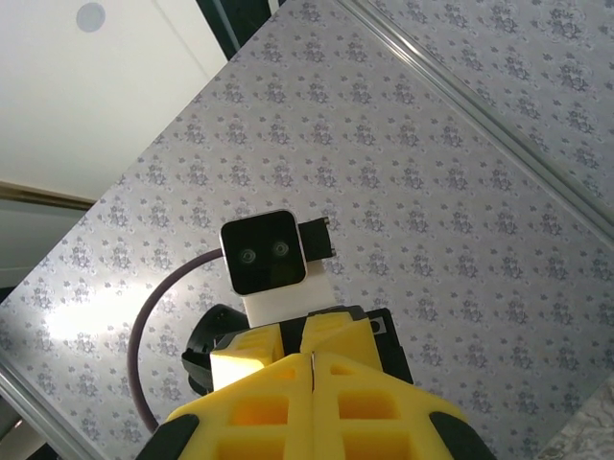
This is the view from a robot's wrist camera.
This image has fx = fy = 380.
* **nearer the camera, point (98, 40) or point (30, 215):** point (98, 40)
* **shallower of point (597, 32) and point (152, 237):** point (597, 32)
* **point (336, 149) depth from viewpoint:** 76.1 cm
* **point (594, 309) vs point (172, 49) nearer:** point (594, 309)
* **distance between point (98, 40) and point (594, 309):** 225.2 cm
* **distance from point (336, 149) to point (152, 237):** 41.7 cm
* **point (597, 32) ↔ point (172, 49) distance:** 228.7 cm
